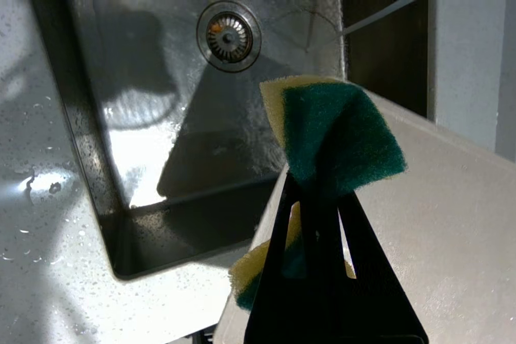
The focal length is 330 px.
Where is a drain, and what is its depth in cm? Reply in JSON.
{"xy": [227, 26], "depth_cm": 57.9}
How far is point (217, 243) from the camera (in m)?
0.45
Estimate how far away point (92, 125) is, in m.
0.47
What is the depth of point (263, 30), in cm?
60.3
